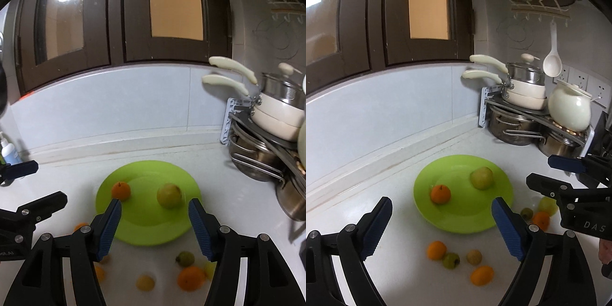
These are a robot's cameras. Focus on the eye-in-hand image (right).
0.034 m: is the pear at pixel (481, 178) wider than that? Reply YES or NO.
YES.
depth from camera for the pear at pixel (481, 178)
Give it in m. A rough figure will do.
0.29 m.
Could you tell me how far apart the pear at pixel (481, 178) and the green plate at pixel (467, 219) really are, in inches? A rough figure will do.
4 in.
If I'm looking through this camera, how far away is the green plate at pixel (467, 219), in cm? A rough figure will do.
26 cm.
